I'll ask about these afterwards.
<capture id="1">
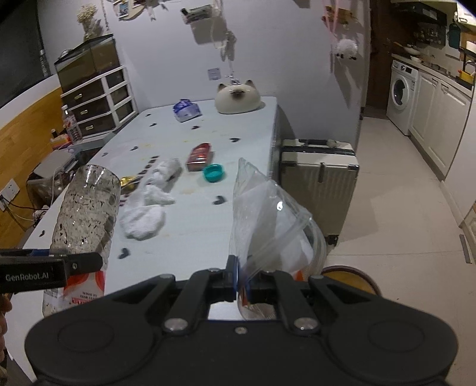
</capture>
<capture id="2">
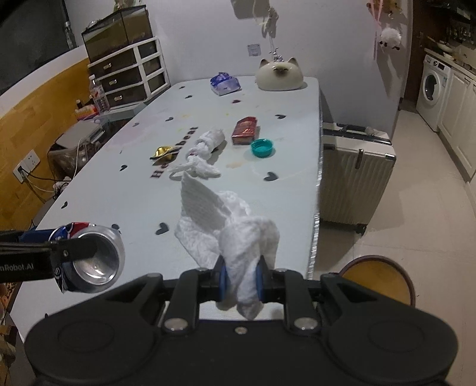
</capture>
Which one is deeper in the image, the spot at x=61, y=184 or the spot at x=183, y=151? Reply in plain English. Of the spot at x=183, y=151 and the spot at x=61, y=184, the one farther from the camera is the spot at x=61, y=184.
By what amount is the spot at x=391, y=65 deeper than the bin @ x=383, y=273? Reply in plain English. Relative to the bin @ x=383, y=273, the spot at x=391, y=65 is further back by 95 millimetres.
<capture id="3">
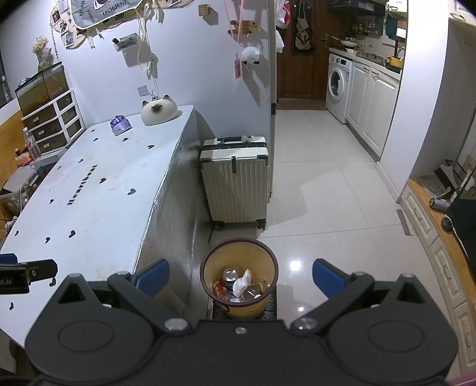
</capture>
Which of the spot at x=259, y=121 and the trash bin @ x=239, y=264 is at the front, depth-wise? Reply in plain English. Of the spot at x=259, y=121 and the trash bin @ x=239, y=264, the shallower in depth is the trash bin @ x=239, y=264.
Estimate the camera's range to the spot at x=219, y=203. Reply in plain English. The range from the camera to the spot at x=219, y=203 is 1265 millimetres.
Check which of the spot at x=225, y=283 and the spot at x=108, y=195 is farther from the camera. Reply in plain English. Seen from the camera, of the spot at x=225, y=283 and the spot at x=108, y=195 the further one is the spot at x=225, y=283.
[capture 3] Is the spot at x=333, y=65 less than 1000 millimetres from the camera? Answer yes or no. no
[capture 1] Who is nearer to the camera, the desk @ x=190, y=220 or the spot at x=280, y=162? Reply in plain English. Of the desk @ x=190, y=220 and the spot at x=280, y=162, the shallower in depth is the desk @ x=190, y=220.
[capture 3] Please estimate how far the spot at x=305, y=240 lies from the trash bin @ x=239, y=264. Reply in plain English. In the real scene, the spot at x=305, y=240 and the trash bin @ x=239, y=264 are separated by 645 millimetres, point to point.
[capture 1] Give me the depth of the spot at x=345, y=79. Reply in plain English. Measured from the camera, the spot at x=345, y=79 is 769 millimetres away.
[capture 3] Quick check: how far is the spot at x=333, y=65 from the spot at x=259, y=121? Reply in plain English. The real-world distance between the spot at x=333, y=65 and the spot at x=259, y=121 is approximately 2008 millimetres.
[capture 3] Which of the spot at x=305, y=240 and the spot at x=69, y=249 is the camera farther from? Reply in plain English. Comparing the spot at x=305, y=240 with the spot at x=69, y=249, the object at greater depth is the spot at x=305, y=240.
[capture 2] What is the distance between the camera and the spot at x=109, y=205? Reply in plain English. Measured from the camera, the spot at x=109, y=205 is 441 millimetres away.
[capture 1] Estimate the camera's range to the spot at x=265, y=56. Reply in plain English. From the lens, the spot at x=265, y=56 is about 773 millimetres away.
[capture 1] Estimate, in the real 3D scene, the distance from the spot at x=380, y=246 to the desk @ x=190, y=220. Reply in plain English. Going straight from the spot at x=380, y=246 to the desk @ x=190, y=220 covers 1172 millimetres.
